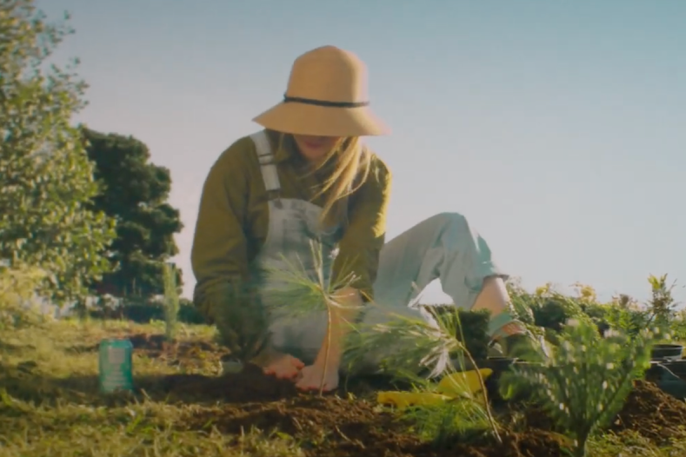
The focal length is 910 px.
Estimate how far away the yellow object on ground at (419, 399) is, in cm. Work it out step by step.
Endpoints: (376, 398), (452, 398)
Actual size ≈ 31.7 cm
Size in pixels = 452 - 376 = 76 px
Distance from the camera = focal length × actual size / size in pixels = 910 × 31.7 / 76 = 379.6 cm
